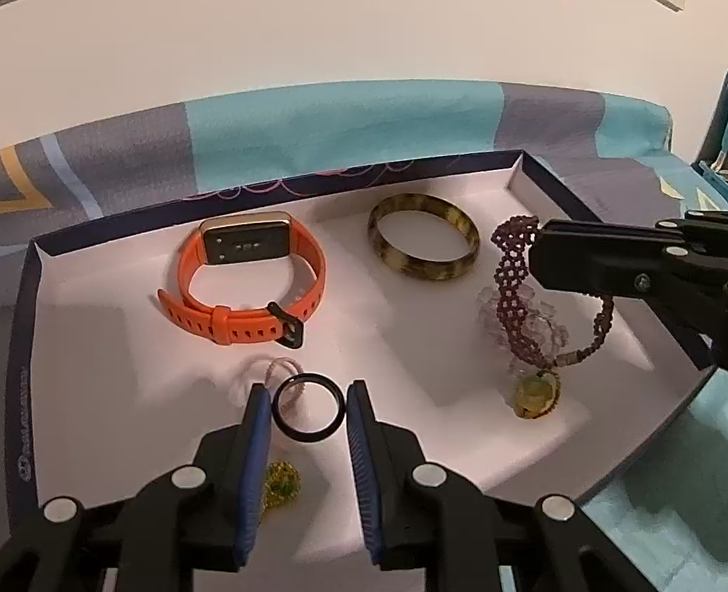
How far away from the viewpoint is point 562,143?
15.45 inches

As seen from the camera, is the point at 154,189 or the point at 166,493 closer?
the point at 166,493

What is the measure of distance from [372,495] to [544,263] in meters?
0.089

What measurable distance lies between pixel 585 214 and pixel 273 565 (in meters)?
0.245

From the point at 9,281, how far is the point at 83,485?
0.418ft

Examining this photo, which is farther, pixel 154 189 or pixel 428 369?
pixel 154 189

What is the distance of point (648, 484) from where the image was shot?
0.502ft

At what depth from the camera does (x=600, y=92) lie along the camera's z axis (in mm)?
399

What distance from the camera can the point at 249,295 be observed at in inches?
7.53

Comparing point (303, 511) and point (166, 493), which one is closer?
point (166, 493)

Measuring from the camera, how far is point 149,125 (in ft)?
0.721

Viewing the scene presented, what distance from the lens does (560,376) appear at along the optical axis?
0.187 metres

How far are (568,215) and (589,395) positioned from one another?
0.389ft

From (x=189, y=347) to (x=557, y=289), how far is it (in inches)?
5.63

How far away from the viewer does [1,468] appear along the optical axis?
11.3 cm

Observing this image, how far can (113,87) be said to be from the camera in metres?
0.204

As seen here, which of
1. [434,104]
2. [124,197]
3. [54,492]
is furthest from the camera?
[434,104]

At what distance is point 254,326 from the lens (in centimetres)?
16.4

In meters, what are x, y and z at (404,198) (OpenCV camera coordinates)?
(0.024, -0.057, 0.245)

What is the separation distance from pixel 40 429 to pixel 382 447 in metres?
0.125

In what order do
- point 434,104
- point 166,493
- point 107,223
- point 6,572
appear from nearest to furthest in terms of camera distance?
point 6,572 < point 166,493 < point 107,223 < point 434,104

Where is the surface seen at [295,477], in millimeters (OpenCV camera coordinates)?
(-22, 62, 137)

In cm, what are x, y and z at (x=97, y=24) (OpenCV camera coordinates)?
(-14.7, -15.7, 17.2)
